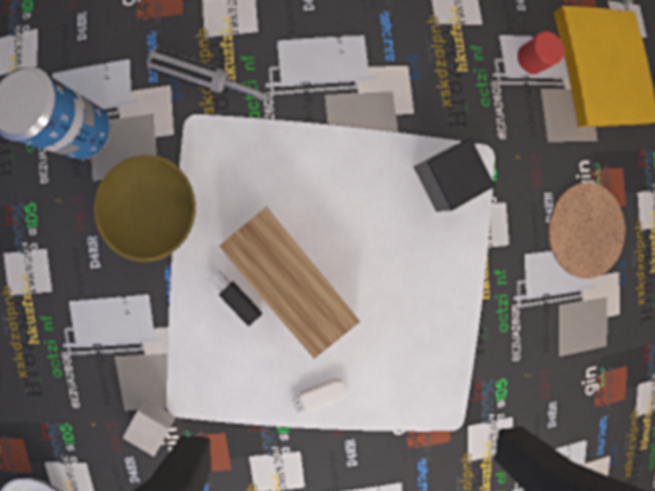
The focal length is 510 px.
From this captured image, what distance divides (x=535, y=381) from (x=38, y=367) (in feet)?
1.641

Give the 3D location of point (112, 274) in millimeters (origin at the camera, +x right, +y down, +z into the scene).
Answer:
(-196, 27, 434)

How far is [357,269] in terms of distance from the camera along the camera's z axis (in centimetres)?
45.5

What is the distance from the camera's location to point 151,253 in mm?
418

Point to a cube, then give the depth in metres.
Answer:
[454,177], 0.411 metres

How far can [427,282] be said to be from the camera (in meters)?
0.462

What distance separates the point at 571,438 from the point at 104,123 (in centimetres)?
57.0

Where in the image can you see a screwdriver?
(196, 73)

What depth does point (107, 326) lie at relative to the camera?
43.6 cm

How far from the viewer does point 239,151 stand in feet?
1.440

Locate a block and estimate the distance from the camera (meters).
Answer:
(289, 282), 0.418 meters

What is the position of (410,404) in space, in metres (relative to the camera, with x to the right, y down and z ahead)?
(0.081, 0.152, 0.468)

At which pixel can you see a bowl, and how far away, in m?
(145, 208), 0.429 m

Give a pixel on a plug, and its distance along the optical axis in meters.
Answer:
(235, 298), 0.431 meters

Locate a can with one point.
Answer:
[47, 114]

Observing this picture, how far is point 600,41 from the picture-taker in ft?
1.467

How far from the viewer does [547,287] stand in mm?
476

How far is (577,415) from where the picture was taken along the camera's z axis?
49.0cm
